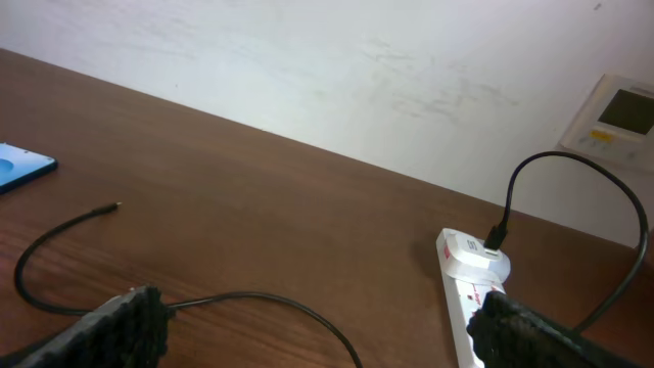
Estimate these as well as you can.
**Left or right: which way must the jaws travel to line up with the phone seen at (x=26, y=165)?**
left

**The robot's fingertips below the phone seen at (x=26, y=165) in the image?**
yes

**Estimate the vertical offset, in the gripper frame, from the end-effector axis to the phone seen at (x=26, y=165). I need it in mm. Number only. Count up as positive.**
-61

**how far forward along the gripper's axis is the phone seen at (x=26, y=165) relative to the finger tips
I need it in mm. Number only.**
262

